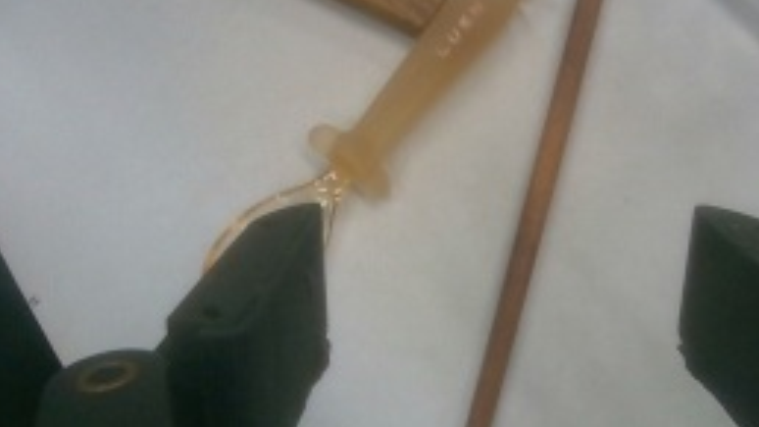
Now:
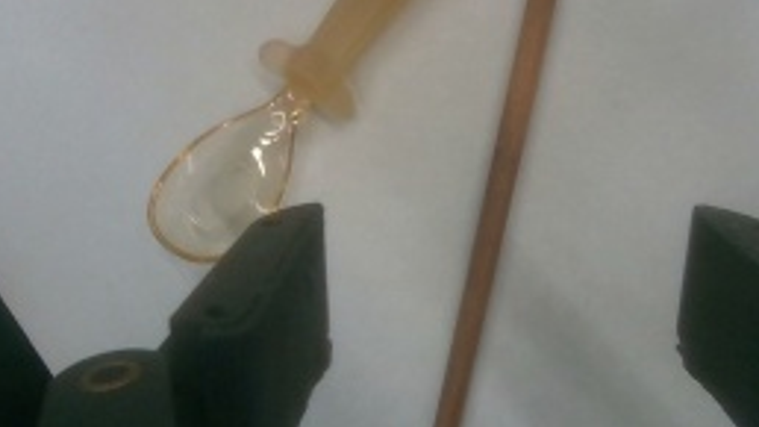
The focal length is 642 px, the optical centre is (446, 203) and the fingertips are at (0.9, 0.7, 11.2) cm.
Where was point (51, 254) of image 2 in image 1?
[102, 307]
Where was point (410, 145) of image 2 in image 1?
[438, 226]
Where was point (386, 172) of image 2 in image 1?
[416, 249]
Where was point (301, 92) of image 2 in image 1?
[343, 173]
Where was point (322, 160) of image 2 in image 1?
[357, 235]
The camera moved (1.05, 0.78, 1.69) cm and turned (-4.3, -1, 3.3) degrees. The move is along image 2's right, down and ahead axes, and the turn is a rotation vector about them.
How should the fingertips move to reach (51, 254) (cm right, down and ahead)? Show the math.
Match in image 1: (102, 307)
Lens distortion: small
Corrected for the turn = (102, 307) rotated by (4.3, 1, -3.3) degrees = (125, 276)
Parallax in x = 125 - 51 = 74 px
Pixels from centre = 125 - 446 = -321 px
Depth = (focal length * move right - pixels from centre * move ahead) / parallax = (642 * 1.05 - (-321) * 1.69) / 74 = (674.1 - (-542.49)) / 74 = 1216.59 / 74 = 16.4 cm
Right of the camera = (x - centre x) * depth / focal length = (51 - 446) * 16.4 / 642 = -10.1 cm
Down from the camera = (y - centre y) * depth / focal length = (254 - 203) * 16.4 / 642 = 1.3 cm
Offset = (right, down, depth) - fingertips = (-10.1, 1.3, 16.4) - (0.9, 0.7, 11.2) = (-11.0, 0.6, 5.2) cm
Would the fingertips close on that exact spot? no
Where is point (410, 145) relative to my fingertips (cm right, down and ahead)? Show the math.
Match in image 1: (438, 226)
Lens distortion: small
Corrected for the turn = (438, 226) rotated by (4.3, 1, -3.3) degrees = (449, 178)
Parallax in x = 449 - 410 = 39 px
Pixels from centre = 449 - 446 = 3 px
Depth = (focal length * move right - pixels from centre * move ahead) / parallax = (642 * 1.05 - 3 * 1.69) / 39 = (674.1 - 5.07) / 39 = 669.03 / 39 = 17.2 cm
Right of the camera = (x - centre x) * depth / focal length = (410 - 446) * 17.2 / 642 = -1.0 cm
Down from the camera = (y - centre y) * depth / focal length = (145 - 203) * 17.2 / 642 = -1.6 cm
Offset = (right, down, depth) - fingertips = (-1.0, -1.6, 17.2) - (0.9, 0.7, 11.2) = (-1.9, -2.3, 6.0) cm
Would the fingertips close on that exact spot? no
